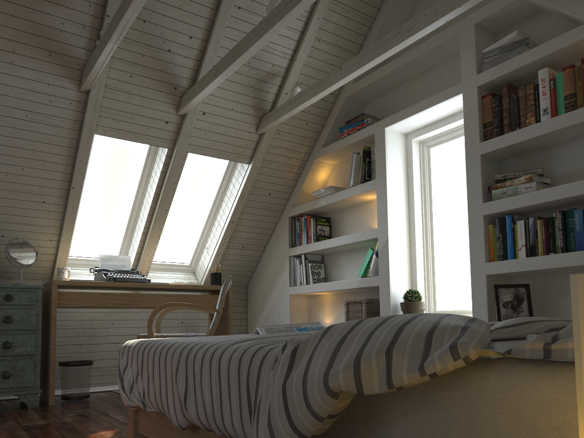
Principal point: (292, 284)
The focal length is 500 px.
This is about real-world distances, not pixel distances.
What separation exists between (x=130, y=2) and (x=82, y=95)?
38.6 inches

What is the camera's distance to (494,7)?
2669 mm

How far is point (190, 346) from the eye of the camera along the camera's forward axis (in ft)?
4.09

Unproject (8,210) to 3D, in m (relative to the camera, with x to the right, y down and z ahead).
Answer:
(-1.84, -0.48, 3.25)

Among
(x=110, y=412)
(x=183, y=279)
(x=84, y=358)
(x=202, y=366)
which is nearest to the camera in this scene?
(x=202, y=366)

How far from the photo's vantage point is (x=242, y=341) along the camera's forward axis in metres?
1.12

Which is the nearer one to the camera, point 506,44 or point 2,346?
point 506,44

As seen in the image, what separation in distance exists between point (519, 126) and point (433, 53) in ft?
2.74

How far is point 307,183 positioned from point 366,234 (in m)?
0.88

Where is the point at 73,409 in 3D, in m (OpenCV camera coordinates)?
(-1.32, 0.76, 3.04)

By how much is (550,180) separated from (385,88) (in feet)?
4.65

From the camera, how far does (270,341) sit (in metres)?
1.07

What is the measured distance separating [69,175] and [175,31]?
113 cm

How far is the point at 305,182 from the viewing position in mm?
4037

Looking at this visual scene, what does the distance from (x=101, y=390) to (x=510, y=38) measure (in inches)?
140

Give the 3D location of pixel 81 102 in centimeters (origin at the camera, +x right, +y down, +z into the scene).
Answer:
(-125, -108, 299)

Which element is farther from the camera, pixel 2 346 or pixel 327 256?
pixel 327 256

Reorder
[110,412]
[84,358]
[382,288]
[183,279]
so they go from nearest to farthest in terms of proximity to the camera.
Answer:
[110,412] < [382,288] < [84,358] < [183,279]

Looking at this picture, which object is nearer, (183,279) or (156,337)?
(156,337)

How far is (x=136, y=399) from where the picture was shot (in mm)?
1482

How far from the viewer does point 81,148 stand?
123 inches

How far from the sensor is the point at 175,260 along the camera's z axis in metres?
4.47

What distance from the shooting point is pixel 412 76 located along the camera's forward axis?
3349mm
